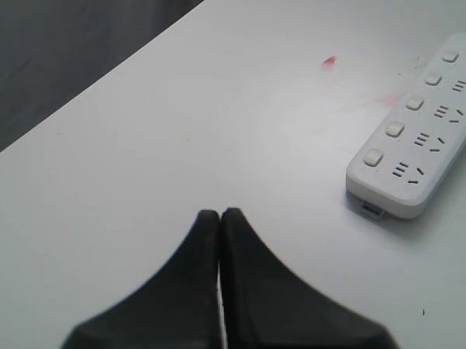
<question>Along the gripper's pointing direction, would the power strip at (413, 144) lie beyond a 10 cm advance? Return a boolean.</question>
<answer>True</answer>
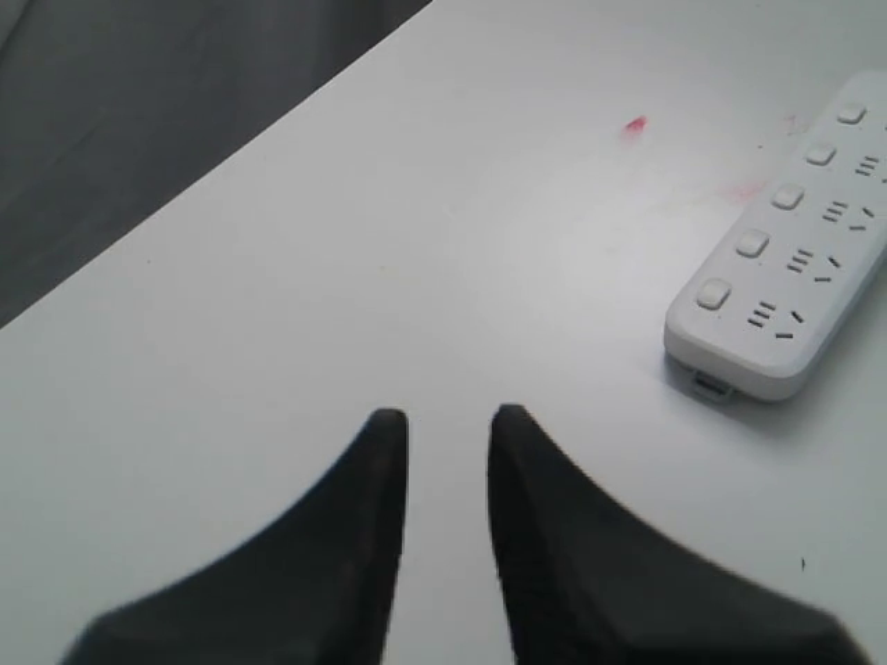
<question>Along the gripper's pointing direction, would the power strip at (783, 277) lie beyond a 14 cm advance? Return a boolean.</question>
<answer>True</answer>
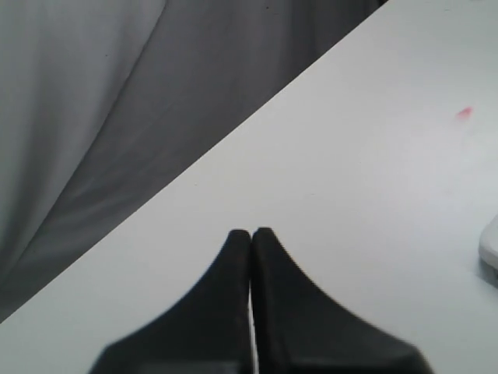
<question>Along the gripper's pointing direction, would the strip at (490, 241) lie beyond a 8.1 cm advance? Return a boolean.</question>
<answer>True</answer>
